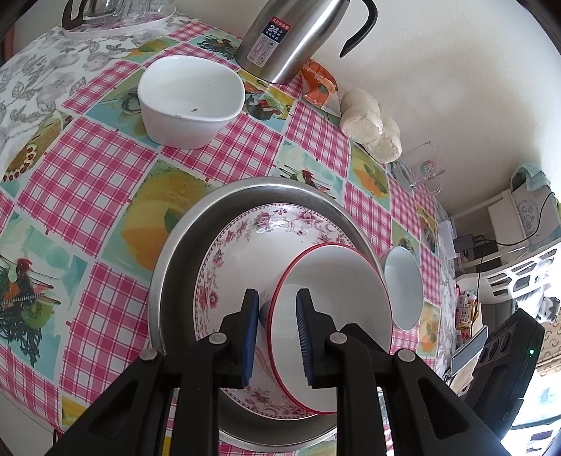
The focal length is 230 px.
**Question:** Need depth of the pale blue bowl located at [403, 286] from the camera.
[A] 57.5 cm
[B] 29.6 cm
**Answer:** B

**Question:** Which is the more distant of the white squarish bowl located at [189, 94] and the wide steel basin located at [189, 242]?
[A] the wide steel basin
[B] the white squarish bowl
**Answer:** B

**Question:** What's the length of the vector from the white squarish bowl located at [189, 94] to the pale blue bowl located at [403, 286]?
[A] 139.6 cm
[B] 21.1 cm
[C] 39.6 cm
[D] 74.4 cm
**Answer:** C

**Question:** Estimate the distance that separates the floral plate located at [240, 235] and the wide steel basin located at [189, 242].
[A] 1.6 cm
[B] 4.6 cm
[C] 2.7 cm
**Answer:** B

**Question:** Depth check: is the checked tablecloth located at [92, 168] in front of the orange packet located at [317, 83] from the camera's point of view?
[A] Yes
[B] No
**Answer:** A

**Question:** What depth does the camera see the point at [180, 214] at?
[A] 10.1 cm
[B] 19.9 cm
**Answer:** B

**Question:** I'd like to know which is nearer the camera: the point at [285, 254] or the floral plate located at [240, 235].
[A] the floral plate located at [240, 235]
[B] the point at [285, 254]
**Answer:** A

